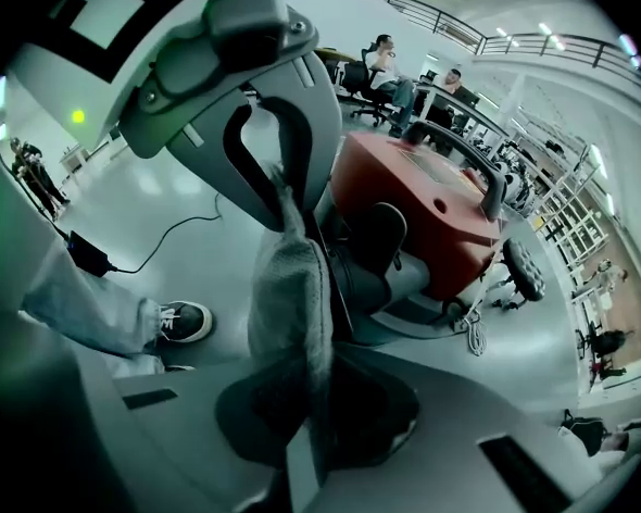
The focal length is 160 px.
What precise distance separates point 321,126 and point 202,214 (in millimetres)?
709

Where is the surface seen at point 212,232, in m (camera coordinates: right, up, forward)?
(-0.402, 0.092, 0.547)

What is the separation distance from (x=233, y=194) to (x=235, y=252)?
0.499 metres

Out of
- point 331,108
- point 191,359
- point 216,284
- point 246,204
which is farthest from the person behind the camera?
point 216,284

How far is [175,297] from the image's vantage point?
41.5cm

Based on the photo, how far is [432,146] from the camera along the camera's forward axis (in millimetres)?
1668

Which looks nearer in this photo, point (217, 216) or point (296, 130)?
point (296, 130)

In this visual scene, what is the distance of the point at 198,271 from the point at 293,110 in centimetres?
57.2

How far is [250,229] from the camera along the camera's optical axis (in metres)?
0.572

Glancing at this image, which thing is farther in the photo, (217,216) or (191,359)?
(217,216)

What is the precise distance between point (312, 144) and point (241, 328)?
1.550ft

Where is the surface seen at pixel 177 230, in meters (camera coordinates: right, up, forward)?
(-0.563, 0.103, 0.529)

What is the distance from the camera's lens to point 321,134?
0.240 feet

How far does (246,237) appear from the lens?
55.3 centimetres

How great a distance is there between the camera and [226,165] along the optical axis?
0.226 ft

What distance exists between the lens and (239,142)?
0.250 ft

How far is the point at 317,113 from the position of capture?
2.56 inches
